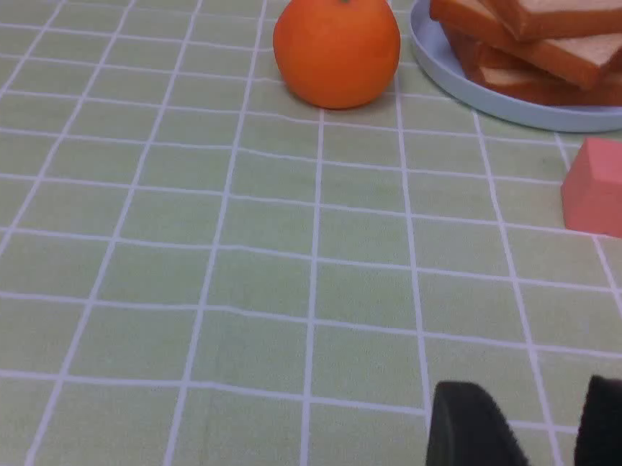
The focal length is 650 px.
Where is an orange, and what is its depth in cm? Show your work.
Position in the image: (337, 34)
Endpoints: (274, 54), (399, 54)
Span in pixels = 399 - 274 = 125 px
Physical span ~ 7.3 cm
Distance = focal length * physical span / span in pixels = 650 * 7.3 / 125 = 38.0 cm
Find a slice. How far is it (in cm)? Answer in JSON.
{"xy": [577, 58], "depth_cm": 36.5}
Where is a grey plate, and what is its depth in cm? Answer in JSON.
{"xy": [583, 119], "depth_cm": 39.2}
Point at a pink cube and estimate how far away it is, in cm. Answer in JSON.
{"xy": [615, 189], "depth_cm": 31.8}
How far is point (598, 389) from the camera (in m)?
0.111
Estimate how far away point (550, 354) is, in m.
0.282
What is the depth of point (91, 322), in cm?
27.6
